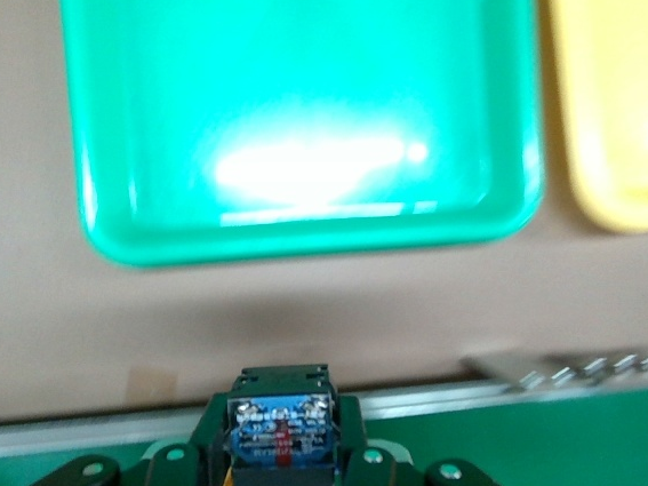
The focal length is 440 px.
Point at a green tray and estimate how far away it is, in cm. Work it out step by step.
Position in the image: (262, 121)
Edges: (73, 127), (538, 104)
Span in pixels = √((538 - 73)² + (127 - 104)²) = 466 px
True span ≈ 25.3 cm
Distance from the camera = focal length · true span / span in pixels = 440 · 25.3 / 466 = 23.9 cm
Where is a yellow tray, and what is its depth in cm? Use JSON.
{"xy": [617, 31], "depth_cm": 26.5}
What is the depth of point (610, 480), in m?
0.206
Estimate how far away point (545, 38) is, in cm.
26.4
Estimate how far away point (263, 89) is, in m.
0.261
